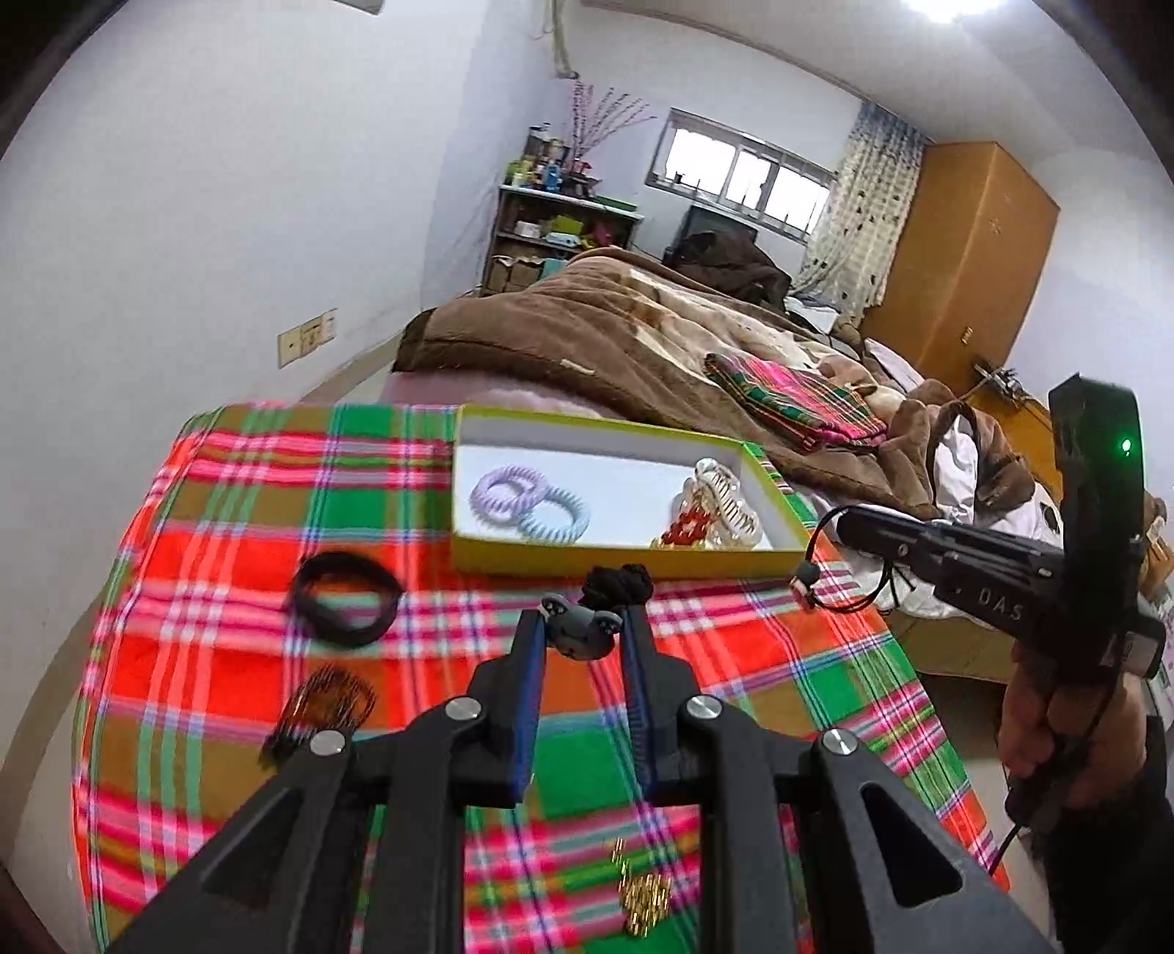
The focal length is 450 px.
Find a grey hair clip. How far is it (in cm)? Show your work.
Position in the image: (582, 633)
Edges: (568, 658), (583, 606)
Size in pixels = √((583 − 568)² + (658 − 606)²) = 54 px
Actual size ≈ 1.5 cm
Depth = focal length × actual size ÷ size in pixels = 450 × 1.5 ÷ 54 = 12.5 cm
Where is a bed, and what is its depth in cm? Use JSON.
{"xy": [587, 324], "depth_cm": 62.9}
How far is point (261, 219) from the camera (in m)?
0.634
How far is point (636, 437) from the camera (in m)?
0.407
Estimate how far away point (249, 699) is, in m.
0.163
